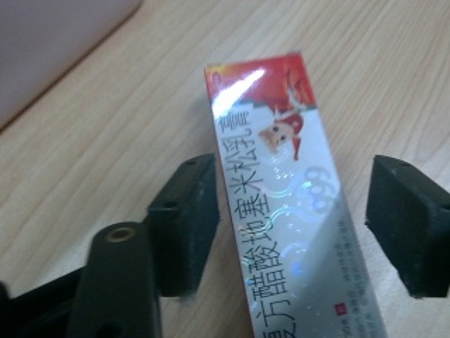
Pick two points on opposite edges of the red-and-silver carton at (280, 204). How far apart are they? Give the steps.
True size ≈ 3.9 cm
Edge pixels: (231, 214), (343, 192)
Size in pixels = √((343 - 231)² + (214 - 192)²) = 114 px
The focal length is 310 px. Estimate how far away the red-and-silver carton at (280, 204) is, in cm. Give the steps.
Distance from the camera = focal length · true size / size in pixels = 310 · 3.9 / 114 = 10.6 cm
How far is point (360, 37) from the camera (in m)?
0.156
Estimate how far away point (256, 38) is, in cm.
15.4
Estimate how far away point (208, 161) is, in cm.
10.9
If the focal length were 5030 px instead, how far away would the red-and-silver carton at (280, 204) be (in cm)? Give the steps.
Distance from the camera = focal length · true size / size in pixels = 5030 · 3.9 / 114 = 172.1 cm
